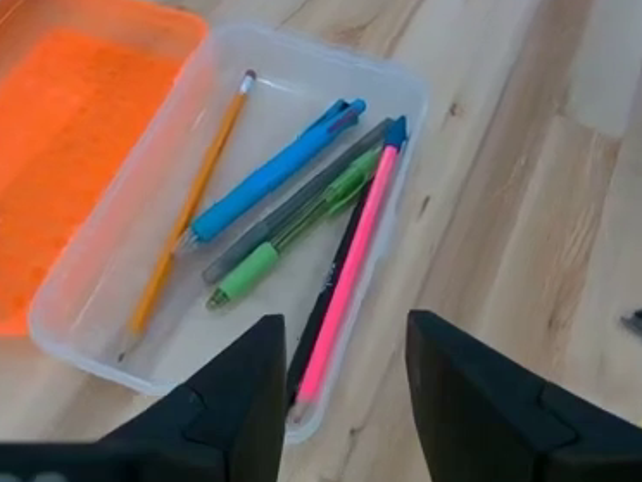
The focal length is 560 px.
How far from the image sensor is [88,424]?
0.814 feet

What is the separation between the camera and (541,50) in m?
0.389

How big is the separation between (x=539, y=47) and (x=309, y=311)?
0.840 ft

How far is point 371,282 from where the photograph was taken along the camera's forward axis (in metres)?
0.294

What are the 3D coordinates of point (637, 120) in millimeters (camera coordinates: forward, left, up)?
(364, -203, 78)

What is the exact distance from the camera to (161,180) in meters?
0.305

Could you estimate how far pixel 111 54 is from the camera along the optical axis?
35.6cm

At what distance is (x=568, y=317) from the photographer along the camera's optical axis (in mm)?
292

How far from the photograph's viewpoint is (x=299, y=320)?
0.278m

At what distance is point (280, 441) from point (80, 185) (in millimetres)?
259

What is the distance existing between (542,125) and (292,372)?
225mm

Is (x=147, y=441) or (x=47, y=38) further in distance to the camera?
(x=47, y=38)

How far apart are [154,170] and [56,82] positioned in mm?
107

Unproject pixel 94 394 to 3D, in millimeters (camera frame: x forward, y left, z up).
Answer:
(255, 106, -71)

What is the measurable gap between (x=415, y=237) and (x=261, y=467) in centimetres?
24.5

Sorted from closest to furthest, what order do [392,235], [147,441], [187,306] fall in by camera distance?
[147,441] < [187,306] < [392,235]

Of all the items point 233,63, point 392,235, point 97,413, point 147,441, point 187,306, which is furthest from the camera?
point 233,63

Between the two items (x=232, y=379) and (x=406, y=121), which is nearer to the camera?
(x=232, y=379)

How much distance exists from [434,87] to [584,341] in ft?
0.593

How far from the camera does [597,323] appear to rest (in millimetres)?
291

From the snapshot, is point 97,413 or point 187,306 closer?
point 97,413

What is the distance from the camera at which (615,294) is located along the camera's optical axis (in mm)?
300

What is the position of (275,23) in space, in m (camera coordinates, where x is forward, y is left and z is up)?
(0.386, 0.032, 0.151)
